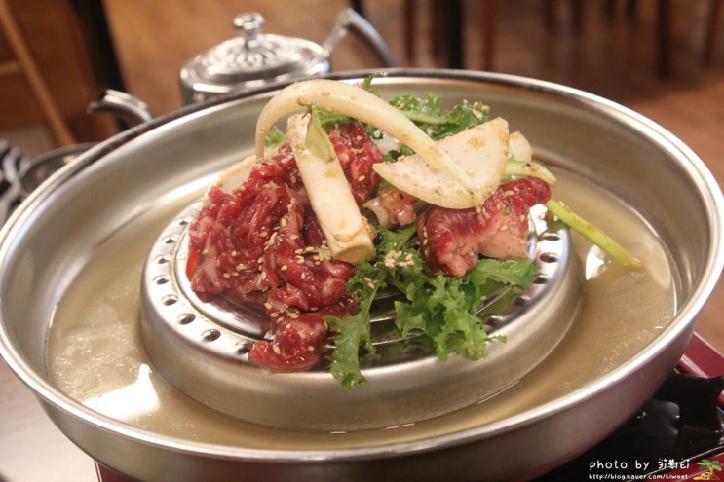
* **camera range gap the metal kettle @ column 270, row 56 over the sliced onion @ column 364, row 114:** 21.5 cm
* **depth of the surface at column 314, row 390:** 38.6 cm
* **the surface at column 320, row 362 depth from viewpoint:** 39.3 cm
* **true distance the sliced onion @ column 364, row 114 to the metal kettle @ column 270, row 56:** 23.1 cm
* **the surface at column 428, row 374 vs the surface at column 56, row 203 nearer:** The surface at column 428, row 374
